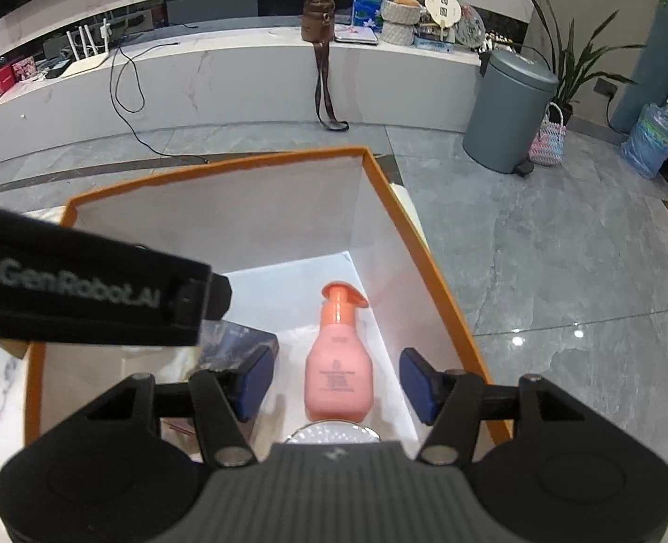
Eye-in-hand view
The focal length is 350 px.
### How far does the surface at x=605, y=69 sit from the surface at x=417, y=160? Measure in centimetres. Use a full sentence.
A straight line from the surface at x=417, y=160 to the surface at x=605, y=69 would be 125.4 centimeters long.

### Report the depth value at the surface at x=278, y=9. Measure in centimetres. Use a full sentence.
Looking through the camera, the surface at x=278, y=9 is about 109.9 centimeters away.

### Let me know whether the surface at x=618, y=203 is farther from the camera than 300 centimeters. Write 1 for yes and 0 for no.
0

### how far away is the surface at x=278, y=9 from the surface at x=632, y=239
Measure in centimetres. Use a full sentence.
The surface at x=278, y=9 lies at a distance from the surface at x=632, y=239 of about 166.9 centimeters.

